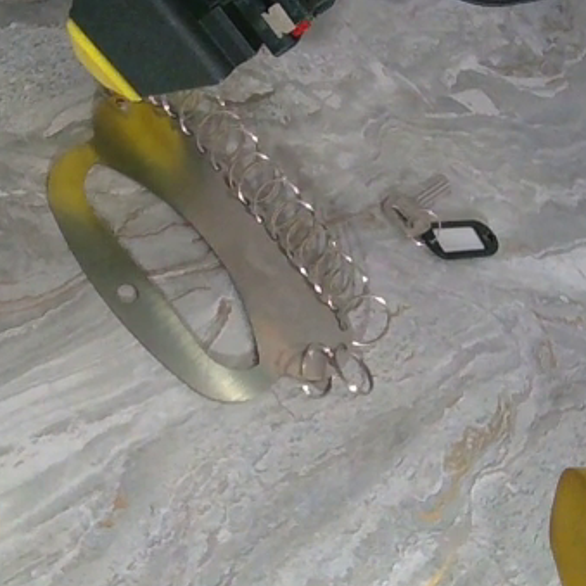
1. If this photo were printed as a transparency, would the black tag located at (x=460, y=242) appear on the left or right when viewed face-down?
Left.
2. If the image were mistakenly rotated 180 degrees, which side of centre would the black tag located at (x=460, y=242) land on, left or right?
Left.
